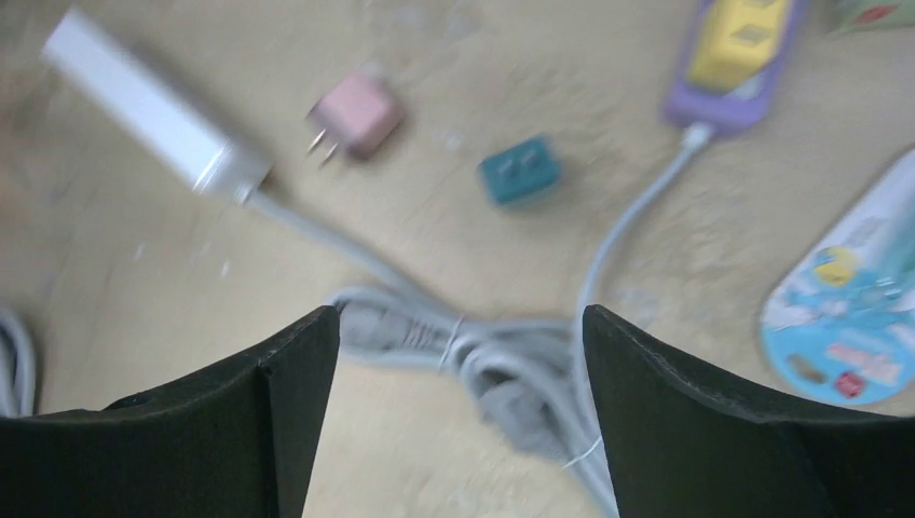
Between the claim that the plug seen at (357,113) is further left than the purple socket strip and the claim that the purple socket strip is further left than the plug, which is mistaken, the first claim or the second claim?
the second claim
If this photo were rotated a quarter turn counterclockwise, would the purple socket strip end up above or below the plug?
above
